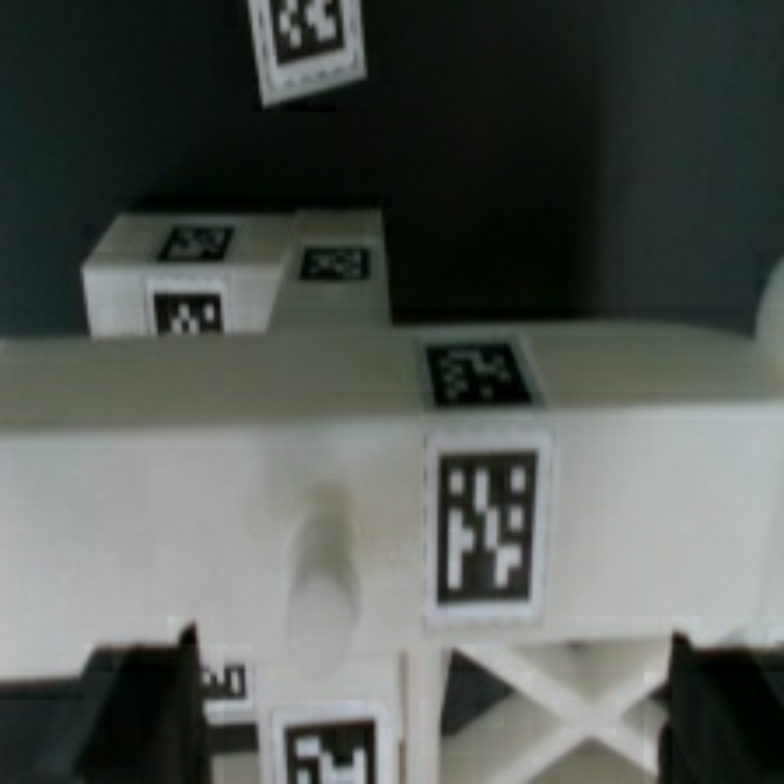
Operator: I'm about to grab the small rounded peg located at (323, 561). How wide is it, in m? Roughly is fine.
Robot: 0.01 m
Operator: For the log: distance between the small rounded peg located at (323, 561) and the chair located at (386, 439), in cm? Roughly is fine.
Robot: 2 cm
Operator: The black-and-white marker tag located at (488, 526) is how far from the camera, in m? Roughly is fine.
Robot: 0.11 m
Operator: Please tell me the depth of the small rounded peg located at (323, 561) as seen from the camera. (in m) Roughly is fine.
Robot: 0.09 m
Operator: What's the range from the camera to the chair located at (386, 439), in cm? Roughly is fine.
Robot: 10 cm
